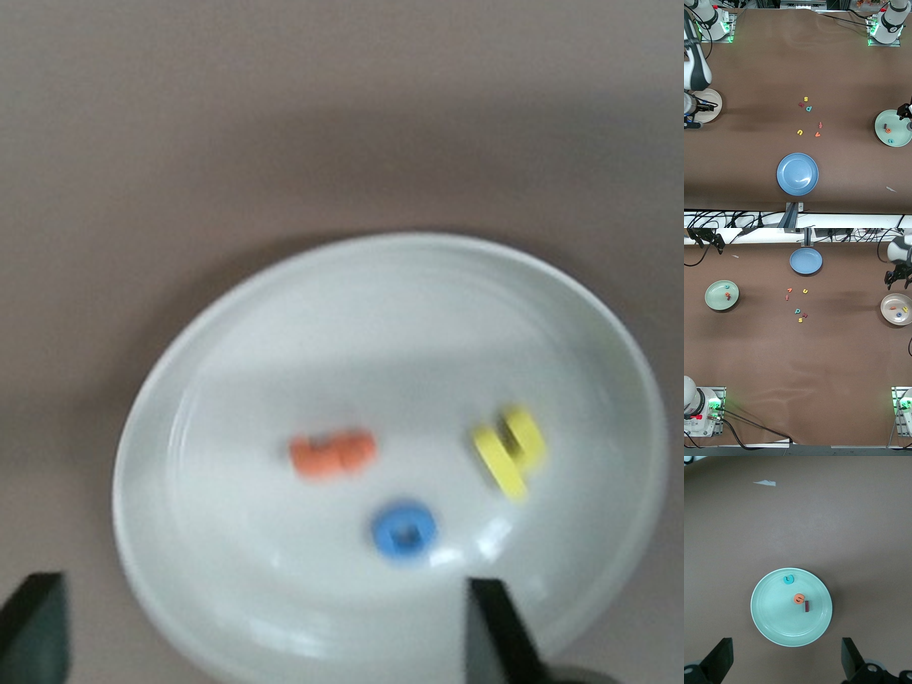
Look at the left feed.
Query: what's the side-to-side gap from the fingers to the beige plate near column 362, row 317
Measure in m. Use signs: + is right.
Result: 0.026
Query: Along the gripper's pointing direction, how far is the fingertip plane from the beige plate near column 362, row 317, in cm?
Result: 12.0
